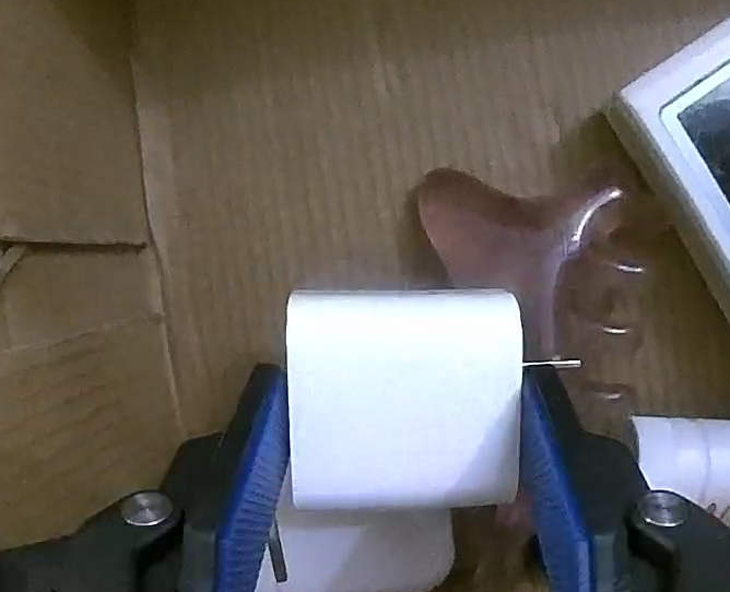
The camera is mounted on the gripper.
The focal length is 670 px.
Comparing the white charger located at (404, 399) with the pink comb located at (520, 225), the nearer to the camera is the white charger.
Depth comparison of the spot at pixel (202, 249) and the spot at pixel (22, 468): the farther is the spot at pixel (202, 249).
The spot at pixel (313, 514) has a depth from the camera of 144 millimeters.
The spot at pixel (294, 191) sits 159 millimeters from the camera.
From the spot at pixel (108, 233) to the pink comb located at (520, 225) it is 93 millimeters.
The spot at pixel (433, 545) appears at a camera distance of 143 millimeters.
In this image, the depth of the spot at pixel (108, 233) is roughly 144 millimeters.
